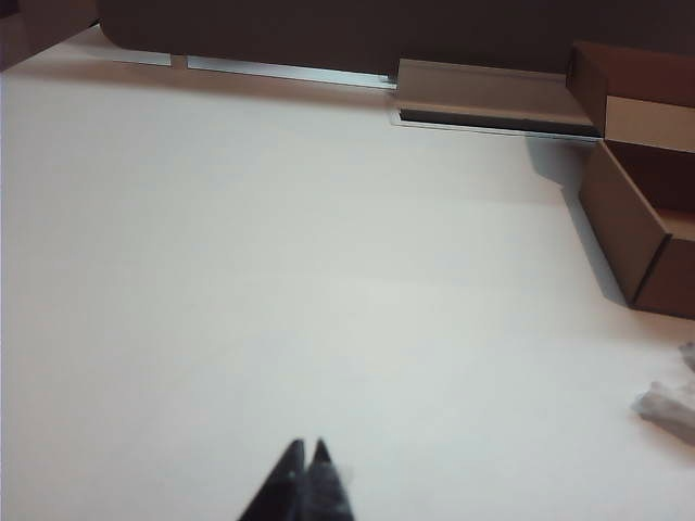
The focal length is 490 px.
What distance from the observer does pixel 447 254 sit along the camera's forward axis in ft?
1.293

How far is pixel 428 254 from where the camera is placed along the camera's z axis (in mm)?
391

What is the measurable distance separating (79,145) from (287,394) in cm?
37.3

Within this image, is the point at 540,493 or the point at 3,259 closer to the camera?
the point at 540,493

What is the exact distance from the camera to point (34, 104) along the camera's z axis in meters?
0.565

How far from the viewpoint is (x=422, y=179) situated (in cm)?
50.3

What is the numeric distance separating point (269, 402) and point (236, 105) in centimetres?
46.6

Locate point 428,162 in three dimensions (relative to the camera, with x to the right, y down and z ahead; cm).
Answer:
(7.9, -10.9, 54.0)

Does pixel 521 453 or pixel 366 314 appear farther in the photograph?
pixel 366 314

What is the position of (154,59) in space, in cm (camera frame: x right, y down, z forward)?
(-29.9, -30.1, 73.4)

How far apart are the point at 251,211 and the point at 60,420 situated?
0.733ft

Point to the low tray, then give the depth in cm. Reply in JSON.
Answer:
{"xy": [489, 99], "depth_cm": 71.8}

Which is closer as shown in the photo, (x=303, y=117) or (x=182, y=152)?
(x=182, y=152)

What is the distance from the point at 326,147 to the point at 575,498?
0.418 metres

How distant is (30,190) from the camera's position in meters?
0.414

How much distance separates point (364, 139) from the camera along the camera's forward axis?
57.6cm

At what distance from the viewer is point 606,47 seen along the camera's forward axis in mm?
607

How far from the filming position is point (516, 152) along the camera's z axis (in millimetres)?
590

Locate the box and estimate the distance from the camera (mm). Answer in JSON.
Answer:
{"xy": [641, 216], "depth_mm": 360}
